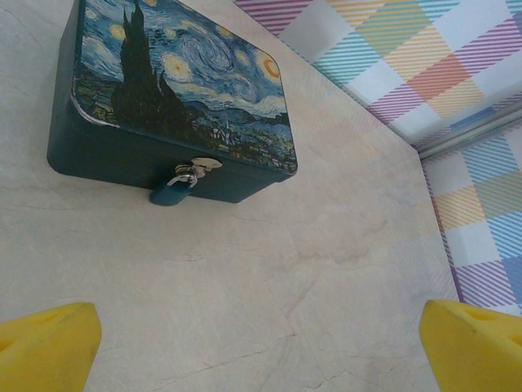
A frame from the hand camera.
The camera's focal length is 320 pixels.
Q: Say the move that gets the fingers lined up with the tin @ [179, 90].
A: left: 5.1 centimeters; up: 4.3 centimeters
Q: What's the range from the camera to the padlock @ [171, 189]?
A: about 23.9 centimeters
Q: For the next grasp on the padlock @ [171, 189], shift left or shift right?
A: left
Q: How far is it, along the gripper's heading, from the fingertips to the tin @ [179, 90]?
A: about 15.2 centimeters
